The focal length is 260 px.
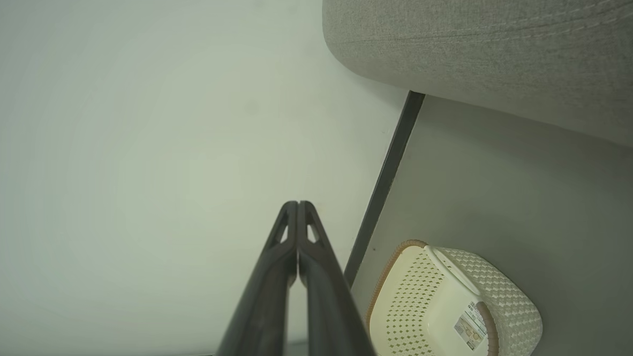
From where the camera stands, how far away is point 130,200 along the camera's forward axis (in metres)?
0.59

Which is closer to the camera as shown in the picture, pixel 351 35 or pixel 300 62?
pixel 351 35

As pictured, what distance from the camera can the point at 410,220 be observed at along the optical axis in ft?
2.24

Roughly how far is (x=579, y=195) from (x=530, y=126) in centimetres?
13.1

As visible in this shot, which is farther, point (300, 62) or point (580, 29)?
point (300, 62)

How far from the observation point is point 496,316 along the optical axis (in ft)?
1.06

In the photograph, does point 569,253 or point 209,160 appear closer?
point 569,253

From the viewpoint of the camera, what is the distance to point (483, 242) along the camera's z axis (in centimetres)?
49.2

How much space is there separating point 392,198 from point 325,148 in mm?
251

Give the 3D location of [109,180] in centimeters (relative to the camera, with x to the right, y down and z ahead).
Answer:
(-45.3, 0.4, 56.2)

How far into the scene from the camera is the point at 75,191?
21.65 inches

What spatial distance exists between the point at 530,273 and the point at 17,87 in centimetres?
93.4

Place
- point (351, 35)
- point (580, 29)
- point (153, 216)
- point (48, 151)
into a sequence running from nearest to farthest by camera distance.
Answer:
point (580, 29)
point (351, 35)
point (48, 151)
point (153, 216)

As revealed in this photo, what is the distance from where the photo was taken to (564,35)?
5.32 inches

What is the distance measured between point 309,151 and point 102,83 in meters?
0.43

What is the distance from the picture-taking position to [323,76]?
588 mm

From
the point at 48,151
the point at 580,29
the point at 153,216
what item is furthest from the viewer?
the point at 153,216

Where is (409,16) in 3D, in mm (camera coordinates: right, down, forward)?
(78, -135, 233)

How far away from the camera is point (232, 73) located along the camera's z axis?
539mm

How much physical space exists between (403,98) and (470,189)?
270 mm

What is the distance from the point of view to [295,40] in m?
0.54

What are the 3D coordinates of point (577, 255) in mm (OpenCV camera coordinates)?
(366, 108, 356)

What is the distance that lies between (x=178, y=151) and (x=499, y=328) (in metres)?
0.64
